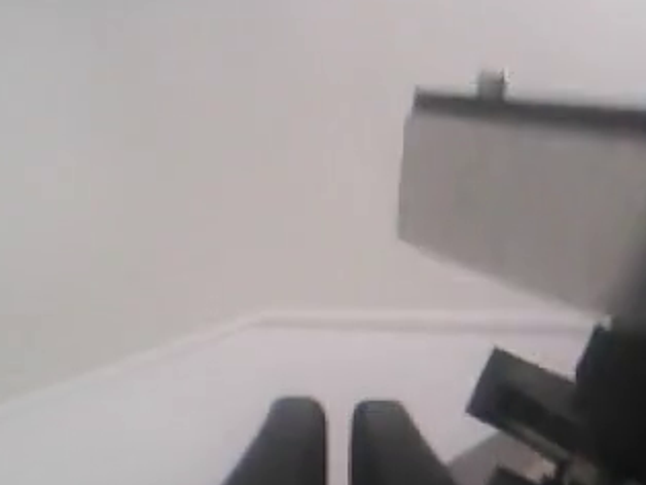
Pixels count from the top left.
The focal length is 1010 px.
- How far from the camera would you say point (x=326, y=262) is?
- 78.3 cm.
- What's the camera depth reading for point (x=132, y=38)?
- Maybe 68.0 cm.
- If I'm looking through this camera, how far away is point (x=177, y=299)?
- I'd say 70.6 cm.
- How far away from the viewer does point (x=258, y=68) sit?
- Point (x=258, y=68) sits about 74.1 cm away.
